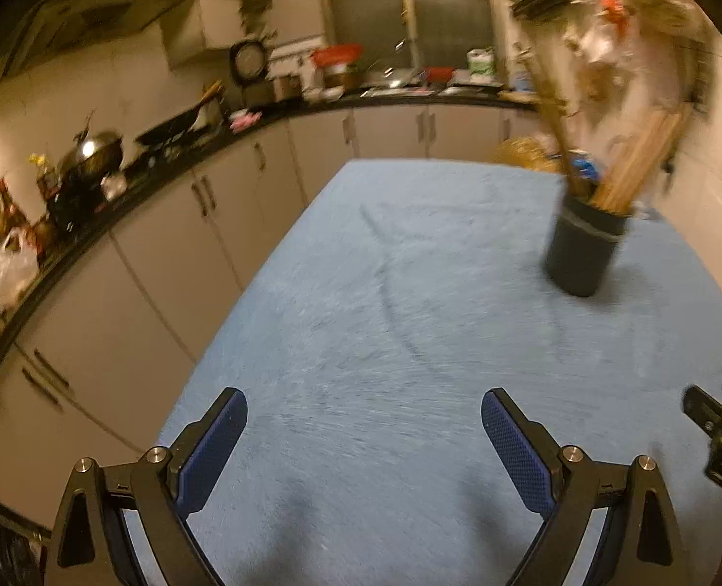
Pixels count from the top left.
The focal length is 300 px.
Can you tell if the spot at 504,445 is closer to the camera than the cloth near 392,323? yes
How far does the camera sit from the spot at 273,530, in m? 0.132 metres
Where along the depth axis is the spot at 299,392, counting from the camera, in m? 0.209 metres
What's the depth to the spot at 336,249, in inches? 13.5 inches
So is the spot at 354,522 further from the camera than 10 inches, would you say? no
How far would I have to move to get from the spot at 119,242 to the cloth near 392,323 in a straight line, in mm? 784 millimetres
